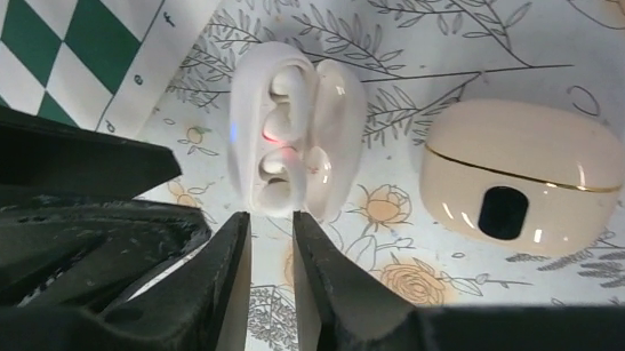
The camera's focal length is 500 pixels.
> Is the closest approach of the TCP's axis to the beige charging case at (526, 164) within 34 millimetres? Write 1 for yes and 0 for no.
0
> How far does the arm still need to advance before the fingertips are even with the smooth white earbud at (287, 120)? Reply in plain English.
Depth-wise, along the approach, the smooth white earbud at (287, 120) lies in front of the fingers by 3.5 centimetres.
